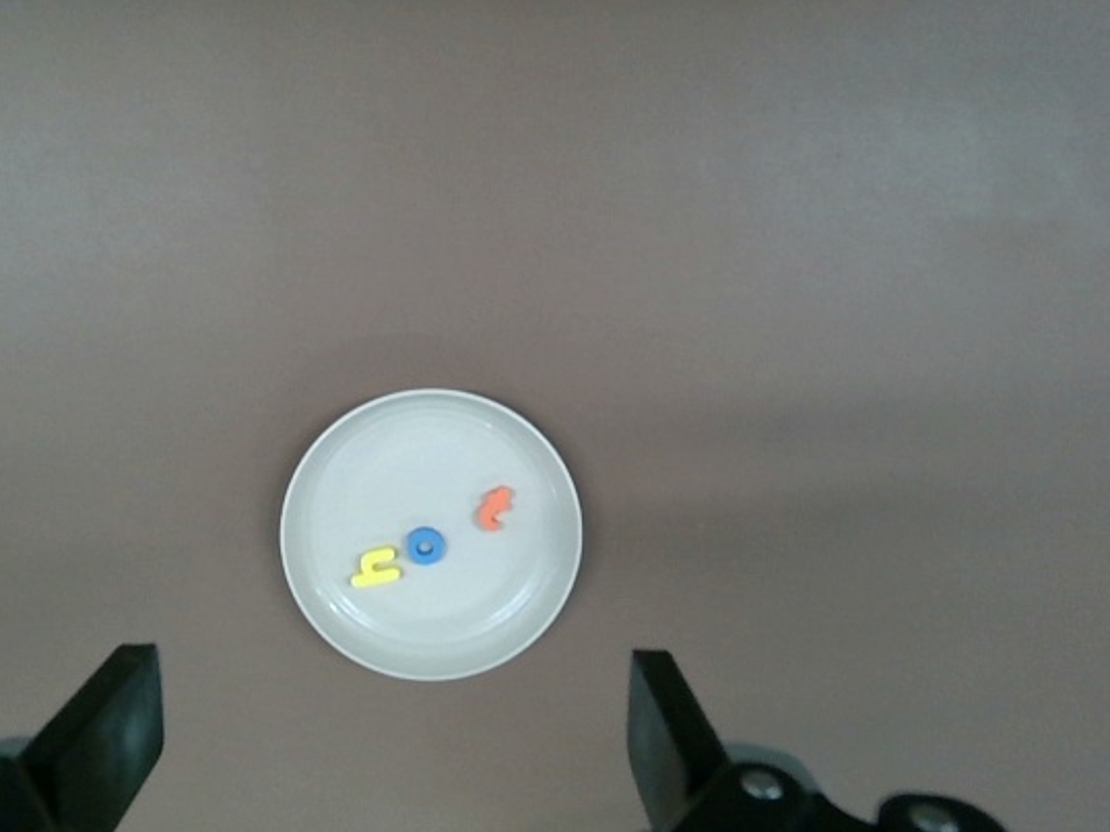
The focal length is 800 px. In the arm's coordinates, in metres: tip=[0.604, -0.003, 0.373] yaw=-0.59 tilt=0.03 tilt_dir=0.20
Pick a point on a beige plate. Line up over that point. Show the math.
Beige plate: at (432, 446)
Where the gripper would land: (421, 415)
Offset right in the image ~ 0.006 m
Offset up in the image ~ -0.022 m
Image right, in the arm's axes = (cos(yaw), sin(yaw)) = (cos(-0.59), sin(-0.59)) = (0.831, -0.556)
Image up, in the arm's axes = (-sin(yaw), cos(yaw)) = (0.556, 0.831)
Move = offset right * image right + offset up * image up = 0.006 * (0.831, -0.556) + (-0.022) * (0.556, 0.831) = (-0.007, -0.022) m
Goal = tip + move = (0.604, -0.003) + (-0.007, -0.022) = (0.597, -0.025) m
Distance to move = sqrt((-0.007)**2 + (-0.022)**2) = 0.023 m
Lined up to begin with (within 0.02 m)? 0.023 >= 0.02, so no
